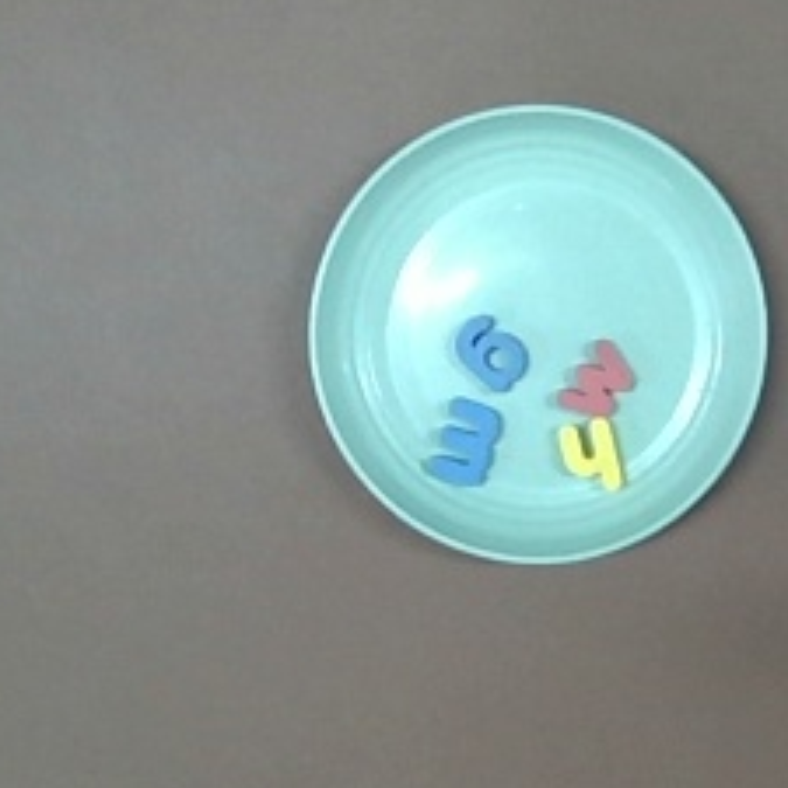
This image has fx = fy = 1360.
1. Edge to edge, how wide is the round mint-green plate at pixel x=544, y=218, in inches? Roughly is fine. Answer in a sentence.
The round mint-green plate at pixel x=544, y=218 measures 8 in across.
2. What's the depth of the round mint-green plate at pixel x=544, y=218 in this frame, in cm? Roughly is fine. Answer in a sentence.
The depth of the round mint-green plate at pixel x=544, y=218 is 60 cm.
